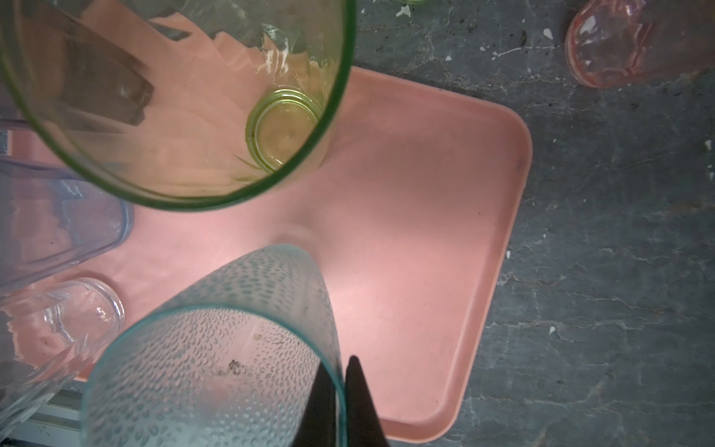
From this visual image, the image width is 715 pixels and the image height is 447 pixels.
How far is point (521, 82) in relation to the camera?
0.640 ft

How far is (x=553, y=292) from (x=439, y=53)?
0.696 ft

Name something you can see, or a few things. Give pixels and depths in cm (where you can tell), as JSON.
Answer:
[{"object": "tray", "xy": [406, 232], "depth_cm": 20.6}, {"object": "tall yellow-green tumbler", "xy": [174, 116]}, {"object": "teal tumbler", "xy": [216, 348]}]

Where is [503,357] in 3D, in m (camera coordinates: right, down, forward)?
(0.147, 0.113, 0.226)

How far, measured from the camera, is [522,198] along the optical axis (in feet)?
0.680

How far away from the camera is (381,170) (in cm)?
19.9

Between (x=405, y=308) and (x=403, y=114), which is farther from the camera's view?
(x=405, y=308)

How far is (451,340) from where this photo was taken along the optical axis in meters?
0.219

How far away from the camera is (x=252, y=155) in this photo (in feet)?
0.645

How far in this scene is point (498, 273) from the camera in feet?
0.658

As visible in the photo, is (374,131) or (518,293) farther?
(518,293)

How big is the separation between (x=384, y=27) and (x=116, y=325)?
1.032 feet

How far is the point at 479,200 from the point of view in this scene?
0.203 meters

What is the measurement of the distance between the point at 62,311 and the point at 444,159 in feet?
1.098

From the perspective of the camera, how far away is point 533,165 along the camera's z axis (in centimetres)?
20.4

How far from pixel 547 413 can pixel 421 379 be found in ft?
0.420

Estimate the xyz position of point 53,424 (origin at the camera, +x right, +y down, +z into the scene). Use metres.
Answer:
(-0.261, 0.171, 0.226)
